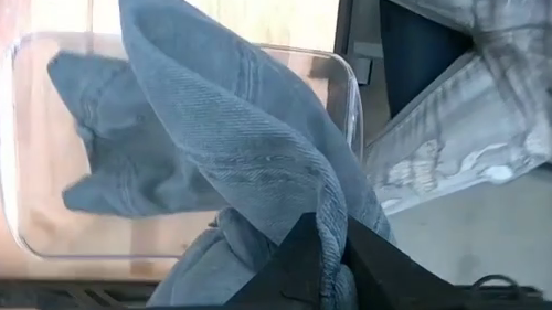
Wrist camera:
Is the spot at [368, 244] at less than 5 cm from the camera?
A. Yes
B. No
B
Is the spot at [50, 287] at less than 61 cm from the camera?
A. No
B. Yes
B
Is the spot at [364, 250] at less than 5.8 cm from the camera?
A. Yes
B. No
B
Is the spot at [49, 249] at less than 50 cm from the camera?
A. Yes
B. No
A
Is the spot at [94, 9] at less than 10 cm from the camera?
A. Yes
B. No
B
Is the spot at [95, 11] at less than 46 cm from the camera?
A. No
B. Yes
B
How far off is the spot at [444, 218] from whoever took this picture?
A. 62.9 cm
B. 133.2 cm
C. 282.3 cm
B
